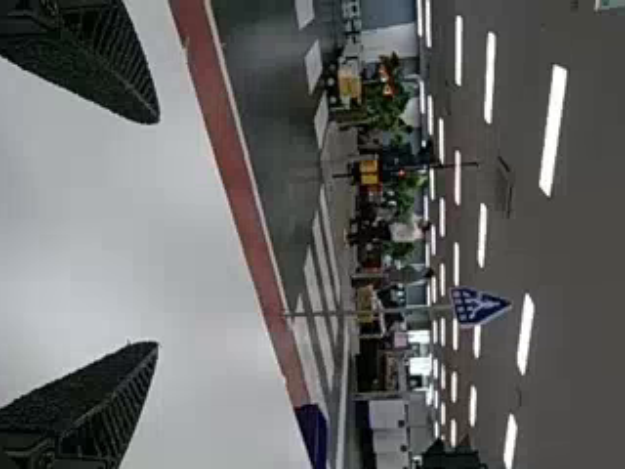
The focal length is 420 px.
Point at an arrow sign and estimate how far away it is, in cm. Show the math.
Position in the image: (479, 307)
Edge pixels: (453, 310), (497, 295)
Apparent size = √((497 − 453)² + (310 − 295)²) = 46 px
Real size ≈ 40.7 cm
Depth = focal length × real size ÷ apparent size = 420 × 40.7 ÷ 46 = 371.6 cm
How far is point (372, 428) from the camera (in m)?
7.926
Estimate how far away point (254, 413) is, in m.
0.670
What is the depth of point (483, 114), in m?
6.528
